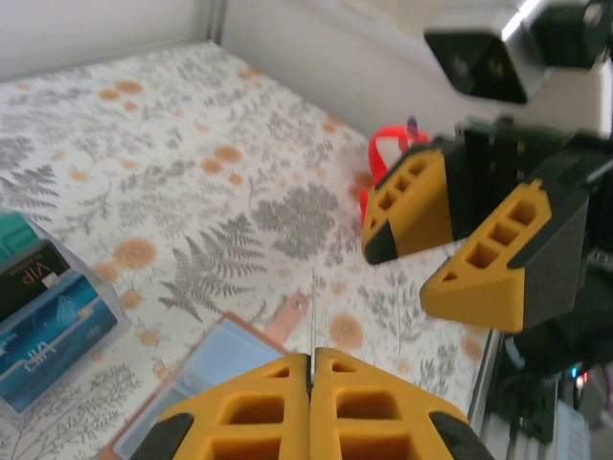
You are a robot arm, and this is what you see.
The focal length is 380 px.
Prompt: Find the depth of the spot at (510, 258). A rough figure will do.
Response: 140 mm

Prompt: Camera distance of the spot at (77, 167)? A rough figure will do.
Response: 447 mm

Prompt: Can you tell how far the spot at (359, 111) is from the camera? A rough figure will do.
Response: 811 mm

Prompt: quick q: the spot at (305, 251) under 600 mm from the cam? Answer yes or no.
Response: yes

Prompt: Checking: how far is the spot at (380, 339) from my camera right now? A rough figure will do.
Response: 413 mm

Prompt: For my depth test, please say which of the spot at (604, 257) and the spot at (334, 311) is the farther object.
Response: the spot at (334, 311)

